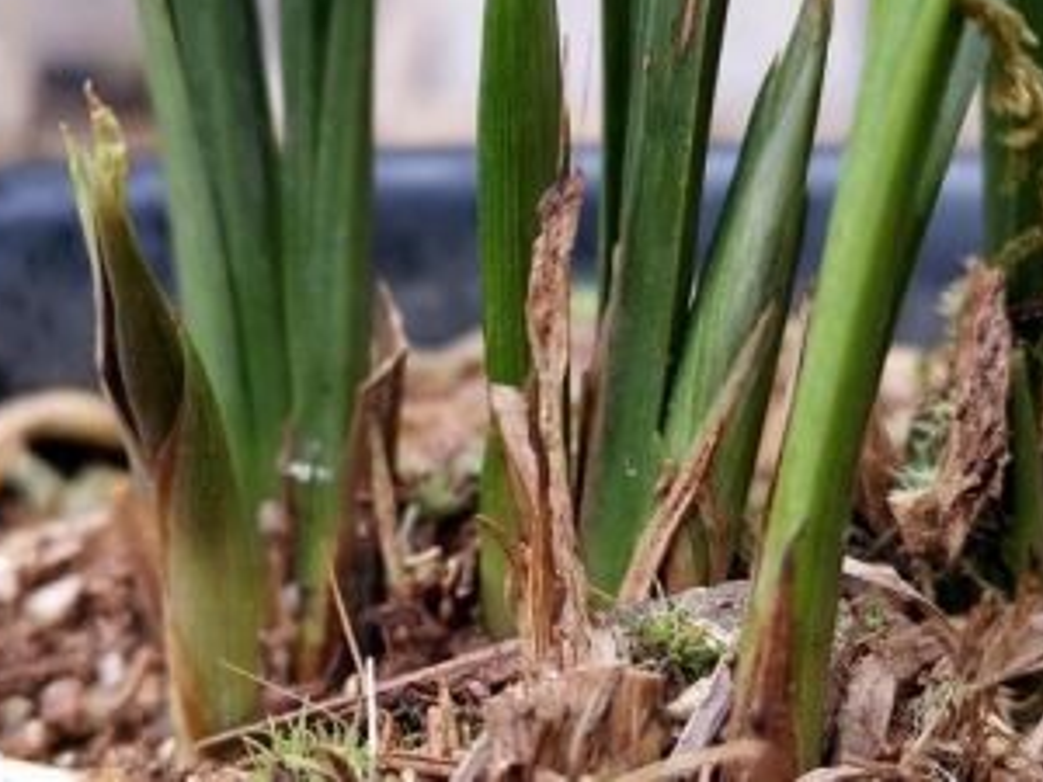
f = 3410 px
(1) From this vantage point, how far off is the dried brown leaf tip at <547, 450>? Report lengths in cm. Number only.
Solution: 46
(2) What depth does the camera see point <443, 95> at? Report lengths in cm. Number only.
Solution: 164
(3) How far does the camera sit from the long narrow leaf at <172, 460>? Report lengths in cm. Number only.
Solution: 49
(4) How far is point <293, 554> from where the picture was taken? Report lengths in cm. Number only.
Solution: 52
(5) What's the z-distance of point <325, 8> from the camera? Report lengths in cm. Number only.
Solution: 52
